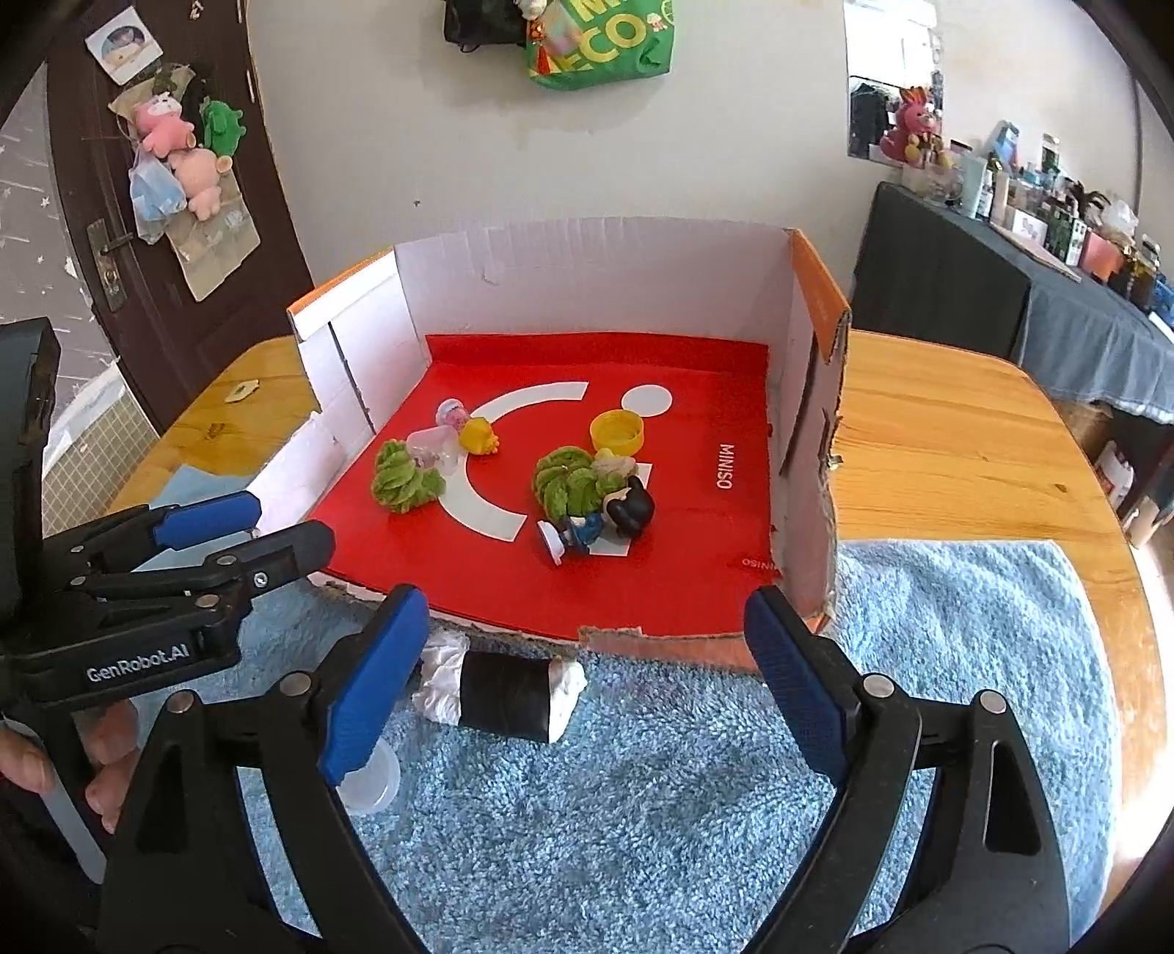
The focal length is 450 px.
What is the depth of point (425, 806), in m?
0.130
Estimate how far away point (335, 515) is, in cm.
24.0
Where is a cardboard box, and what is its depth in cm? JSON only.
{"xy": [393, 332], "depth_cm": 30.8}
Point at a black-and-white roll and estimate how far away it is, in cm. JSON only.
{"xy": [503, 693], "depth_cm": 14.7}
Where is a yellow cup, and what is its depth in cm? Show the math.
Location: (617, 432)
Opposite edges: (590, 432), (643, 432)
Apparent size = 643 − 590 = 53 px
Real size ≈ 3.0 cm
Depth = focal length × real size ÷ apparent size = 450 × 3.0 ÷ 53 = 25.5 cm
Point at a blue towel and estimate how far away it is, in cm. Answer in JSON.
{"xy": [666, 823], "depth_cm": 12.0}
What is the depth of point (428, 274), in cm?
29.8
